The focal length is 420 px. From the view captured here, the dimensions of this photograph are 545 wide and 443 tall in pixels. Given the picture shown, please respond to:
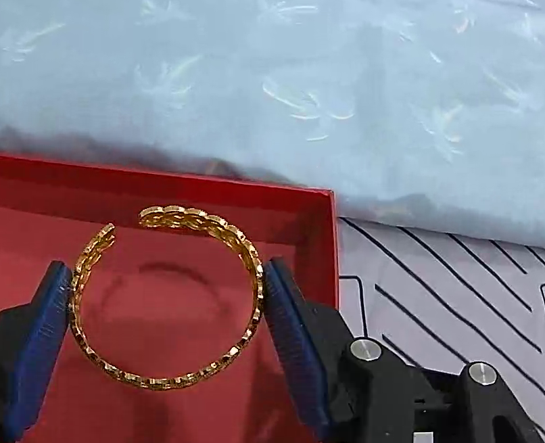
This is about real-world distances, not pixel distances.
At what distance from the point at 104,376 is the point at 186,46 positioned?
0.608ft

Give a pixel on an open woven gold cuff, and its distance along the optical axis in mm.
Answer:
[166,300], 186 mm

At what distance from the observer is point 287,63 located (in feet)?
0.760

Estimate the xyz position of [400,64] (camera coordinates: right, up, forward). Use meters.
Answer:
(0.086, 0.095, 0.247)

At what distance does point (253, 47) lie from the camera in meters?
0.236

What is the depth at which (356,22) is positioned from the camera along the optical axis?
0.264m

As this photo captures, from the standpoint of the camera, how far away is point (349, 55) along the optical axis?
24.4cm

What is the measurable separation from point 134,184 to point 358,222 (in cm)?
11.7

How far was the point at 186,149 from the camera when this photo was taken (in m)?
0.193

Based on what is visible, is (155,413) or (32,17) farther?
(32,17)

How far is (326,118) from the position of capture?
215mm

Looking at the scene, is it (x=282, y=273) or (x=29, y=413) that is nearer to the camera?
(x=29, y=413)

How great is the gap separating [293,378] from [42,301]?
0.207 ft

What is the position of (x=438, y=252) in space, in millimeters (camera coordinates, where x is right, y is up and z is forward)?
(93, -19, 220)

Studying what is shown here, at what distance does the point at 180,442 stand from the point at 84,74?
0.196 m

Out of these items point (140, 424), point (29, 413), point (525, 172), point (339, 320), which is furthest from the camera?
point (525, 172)

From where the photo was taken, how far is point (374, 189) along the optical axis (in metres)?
0.200

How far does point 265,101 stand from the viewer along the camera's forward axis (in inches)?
8.47
